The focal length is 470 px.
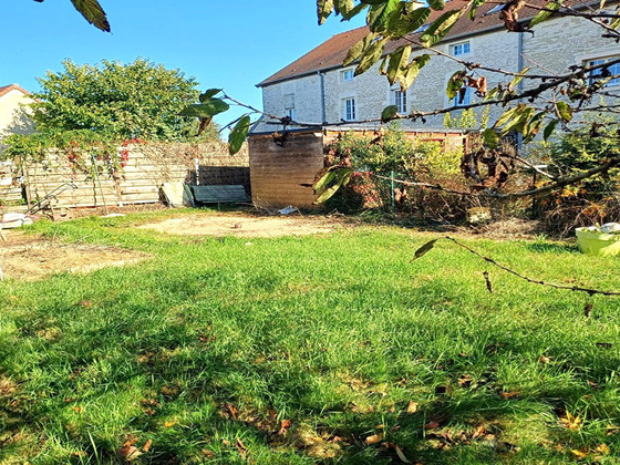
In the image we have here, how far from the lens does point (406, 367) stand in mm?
2990

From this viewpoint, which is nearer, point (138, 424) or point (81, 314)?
point (138, 424)

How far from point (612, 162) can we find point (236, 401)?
2.32 m

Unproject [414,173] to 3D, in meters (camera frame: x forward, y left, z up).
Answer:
(10.86, -2.41, 1.37)

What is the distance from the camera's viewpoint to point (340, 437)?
94.0 inches

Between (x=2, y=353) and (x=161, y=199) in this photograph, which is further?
(x=161, y=199)

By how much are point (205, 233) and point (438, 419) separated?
826 cm

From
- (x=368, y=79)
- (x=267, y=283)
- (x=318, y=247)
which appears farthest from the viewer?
(x=368, y=79)

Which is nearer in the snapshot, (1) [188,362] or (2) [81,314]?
(1) [188,362]

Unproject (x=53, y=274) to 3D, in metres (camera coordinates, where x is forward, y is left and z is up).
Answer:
(5.90, 3.30, -0.53)

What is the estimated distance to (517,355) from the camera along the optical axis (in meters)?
3.07

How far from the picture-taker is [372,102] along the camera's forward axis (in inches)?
923

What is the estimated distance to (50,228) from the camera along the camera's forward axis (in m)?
10.6

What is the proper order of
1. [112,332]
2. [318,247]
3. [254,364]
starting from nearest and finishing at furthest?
1. [254,364]
2. [112,332]
3. [318,247]

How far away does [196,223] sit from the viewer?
39.1 feet

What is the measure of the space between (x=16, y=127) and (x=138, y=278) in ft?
106

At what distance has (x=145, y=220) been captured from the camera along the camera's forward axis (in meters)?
12.4

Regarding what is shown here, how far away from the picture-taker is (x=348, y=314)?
3.90 m

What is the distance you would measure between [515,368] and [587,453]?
749mm

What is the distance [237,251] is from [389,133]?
19.7ft

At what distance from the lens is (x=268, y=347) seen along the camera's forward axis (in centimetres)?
336

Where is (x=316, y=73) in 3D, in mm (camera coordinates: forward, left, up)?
(25144, -315, 8570)

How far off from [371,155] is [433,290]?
24.8 feet
